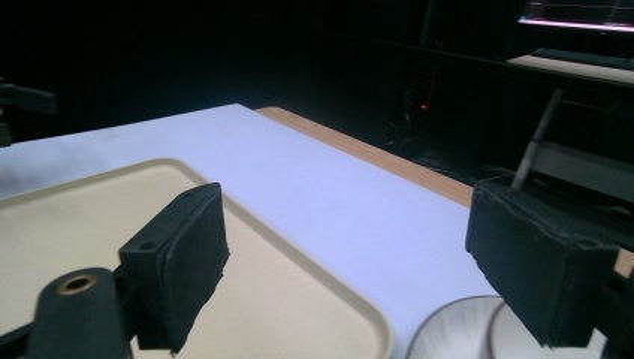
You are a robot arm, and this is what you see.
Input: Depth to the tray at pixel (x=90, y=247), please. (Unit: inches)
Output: 12 in
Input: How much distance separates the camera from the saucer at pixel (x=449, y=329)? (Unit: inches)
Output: 9 in
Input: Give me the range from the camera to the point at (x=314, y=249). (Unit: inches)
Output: 13 in
